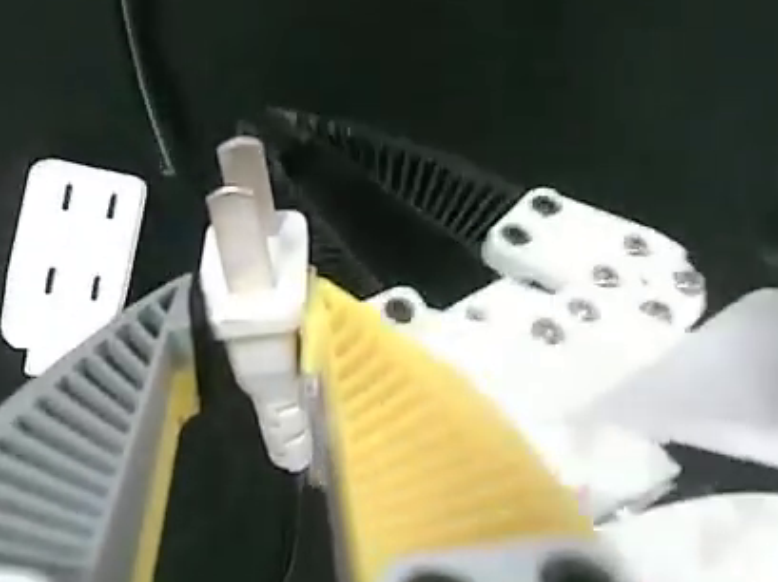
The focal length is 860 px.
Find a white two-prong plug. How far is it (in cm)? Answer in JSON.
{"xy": [257, 246], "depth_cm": 11.8}
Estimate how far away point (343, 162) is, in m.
0.192
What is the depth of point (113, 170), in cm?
25.1
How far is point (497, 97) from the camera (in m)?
0.286
